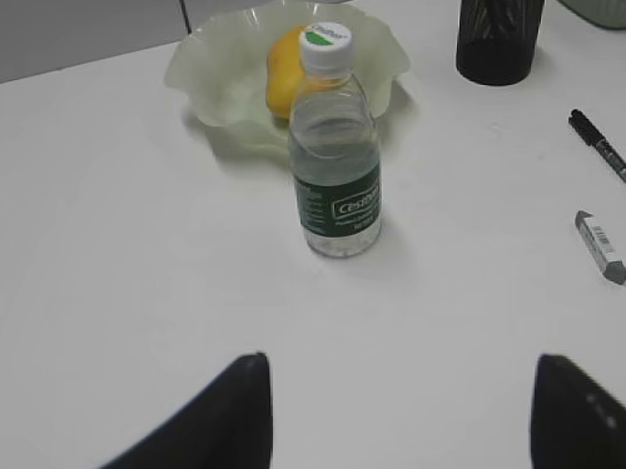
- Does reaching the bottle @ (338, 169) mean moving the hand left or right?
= left
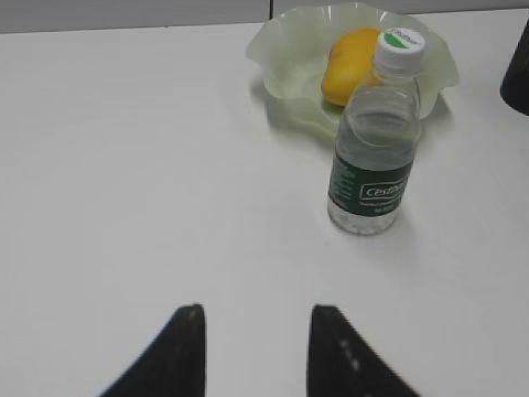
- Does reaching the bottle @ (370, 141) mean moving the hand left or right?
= right
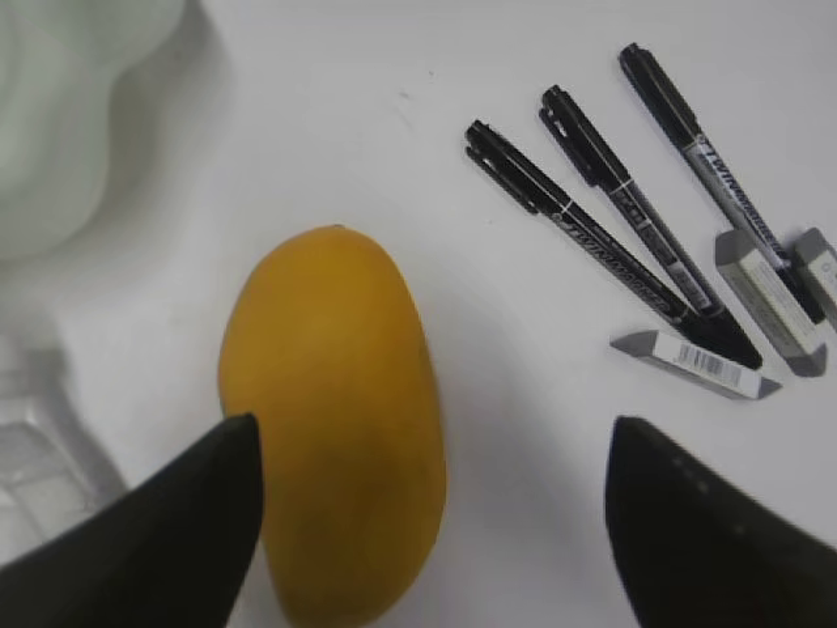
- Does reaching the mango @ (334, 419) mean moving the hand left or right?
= left
